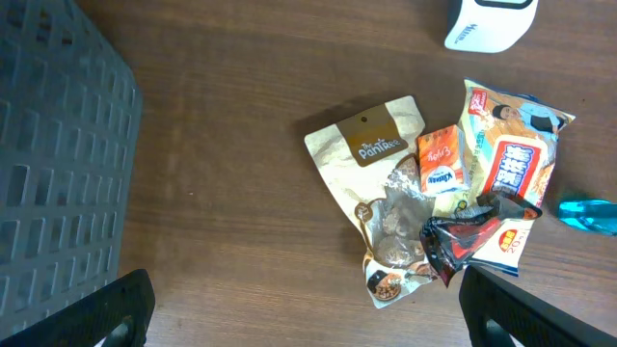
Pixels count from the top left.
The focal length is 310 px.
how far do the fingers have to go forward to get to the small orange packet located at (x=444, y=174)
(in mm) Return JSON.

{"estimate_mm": 245}

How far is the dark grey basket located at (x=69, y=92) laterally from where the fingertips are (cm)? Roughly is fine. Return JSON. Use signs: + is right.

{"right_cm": -19}

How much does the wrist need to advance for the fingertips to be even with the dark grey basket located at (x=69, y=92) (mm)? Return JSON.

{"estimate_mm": 184}

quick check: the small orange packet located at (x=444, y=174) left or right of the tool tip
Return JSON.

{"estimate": "right"}

